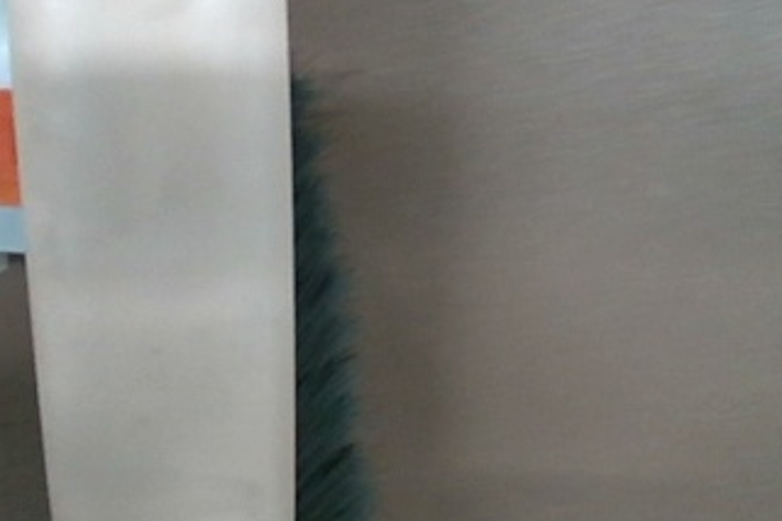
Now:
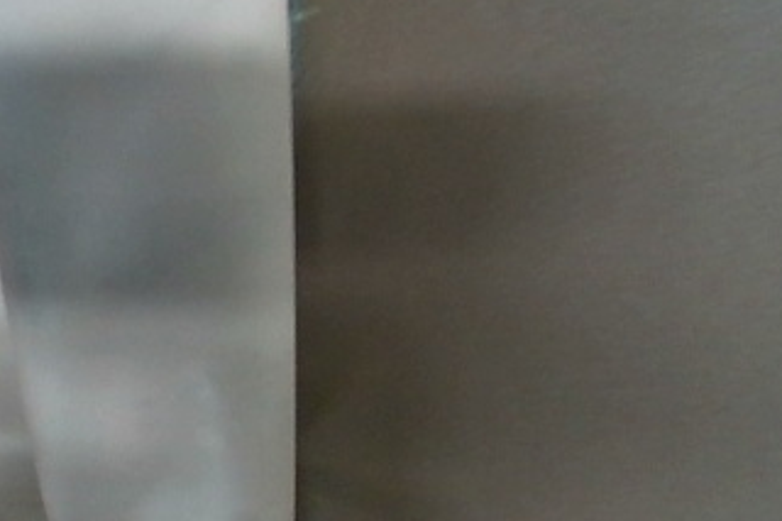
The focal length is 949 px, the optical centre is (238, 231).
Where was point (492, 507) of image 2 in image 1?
out of view
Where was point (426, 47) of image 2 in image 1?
out of view
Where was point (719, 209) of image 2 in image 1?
out of view
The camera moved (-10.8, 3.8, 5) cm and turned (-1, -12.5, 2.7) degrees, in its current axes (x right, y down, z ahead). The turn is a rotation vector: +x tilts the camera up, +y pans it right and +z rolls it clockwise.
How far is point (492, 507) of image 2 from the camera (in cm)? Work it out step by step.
In image 1: out of view, so can't triangulate
Estimated depth ≈ 18.3 cm
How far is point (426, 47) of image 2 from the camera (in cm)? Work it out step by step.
In image 1: out of view, so can't triangulate
Estimated depth ≈ 17.2 cm
